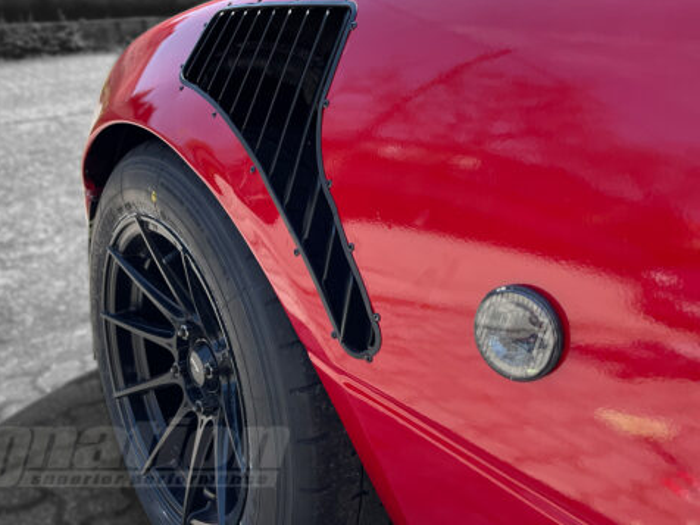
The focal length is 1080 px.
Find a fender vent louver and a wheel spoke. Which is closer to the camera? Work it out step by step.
Fender vent louver: at (286, 133), depth ≈ 104.9 cm
Wheel spoke: at (165, 268), depth ≈ 122.9 cm
Comparison: 104.9 < 122.9
Closer: fender vent louver
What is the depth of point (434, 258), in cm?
91.5
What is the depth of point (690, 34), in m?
0.81
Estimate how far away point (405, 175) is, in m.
0.93
